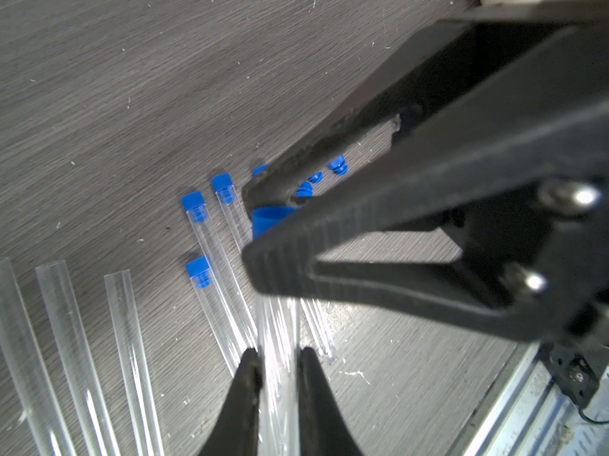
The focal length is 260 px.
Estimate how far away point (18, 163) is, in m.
0.177
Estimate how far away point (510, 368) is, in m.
0.268
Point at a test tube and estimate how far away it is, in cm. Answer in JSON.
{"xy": [54, 279], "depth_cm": 17.2}
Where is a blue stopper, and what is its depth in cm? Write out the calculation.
Pixel: (197, 268)
Endpoints: (194, 260), (205, 286)
Size in the image = √((205 - 194)² + (286 - 260)²) = 28 px
Actual size ≈ 2.0 cm
Depth = focal length × actual size / size in the image = 260 × 2.0 / 28 = 18.6 cm
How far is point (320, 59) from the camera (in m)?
0.253
